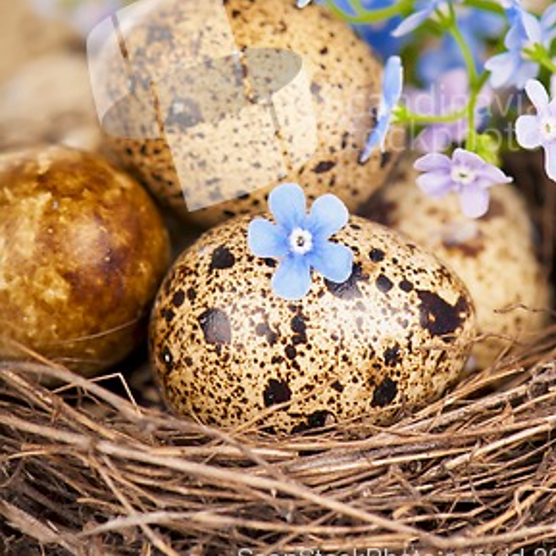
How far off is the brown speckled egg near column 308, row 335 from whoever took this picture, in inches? 6.7 inches
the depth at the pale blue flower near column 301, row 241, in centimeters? 16.9 centimeters
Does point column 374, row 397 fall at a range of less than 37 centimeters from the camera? Yes
